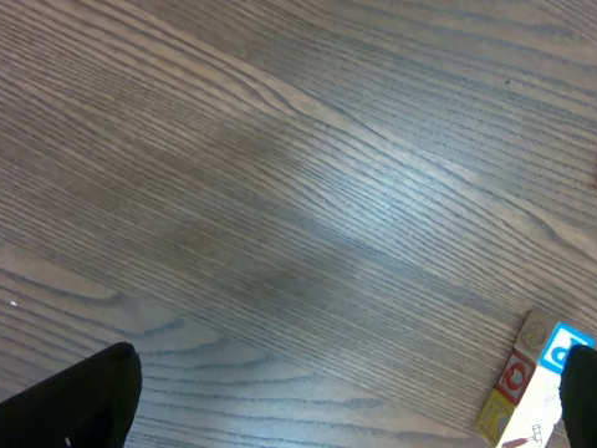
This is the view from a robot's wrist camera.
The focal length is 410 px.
Q: Gripper frame: the red-sided block at (519, 371)'s up/down offset from the tool axis?
A: I'd say 13.0 cm down.
Q: Left of the end effector or right of it, where's the red-sided block at (519, 371)?
A: Easy: right.
